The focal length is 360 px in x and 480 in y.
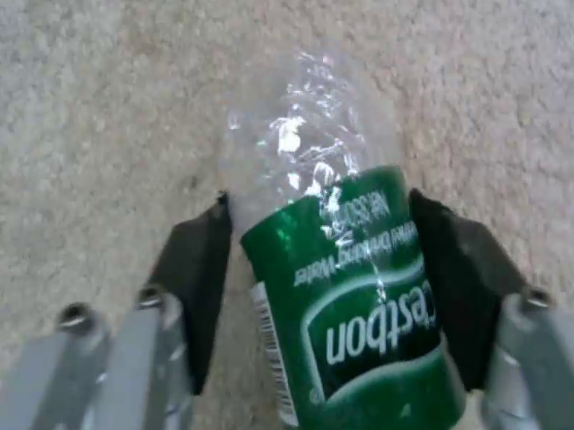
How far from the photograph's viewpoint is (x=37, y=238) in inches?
5.43

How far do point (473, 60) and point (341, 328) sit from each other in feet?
0.428

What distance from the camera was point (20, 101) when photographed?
148mm

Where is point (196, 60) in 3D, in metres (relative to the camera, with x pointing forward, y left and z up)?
(0.158, 0.040, 0.051)

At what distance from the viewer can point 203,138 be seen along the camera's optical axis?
151 mm

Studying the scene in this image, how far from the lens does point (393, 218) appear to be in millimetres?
108

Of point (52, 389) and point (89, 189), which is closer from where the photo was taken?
point (52, 389)

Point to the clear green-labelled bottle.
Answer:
(353,310)

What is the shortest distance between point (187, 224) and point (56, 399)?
49 millimetres

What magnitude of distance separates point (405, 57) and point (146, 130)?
12.0 cm

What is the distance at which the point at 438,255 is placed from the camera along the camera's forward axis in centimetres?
10.7

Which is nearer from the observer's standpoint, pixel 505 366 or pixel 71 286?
pixel 505 366

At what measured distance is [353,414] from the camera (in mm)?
93

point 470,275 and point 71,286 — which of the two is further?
point 71,286

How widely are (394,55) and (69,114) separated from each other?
14.4 centimetres

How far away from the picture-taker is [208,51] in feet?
0.523

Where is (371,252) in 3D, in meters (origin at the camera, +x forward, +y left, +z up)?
(0.103, -0.025, -0.008)

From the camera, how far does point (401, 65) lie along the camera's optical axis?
16.6 centimetres
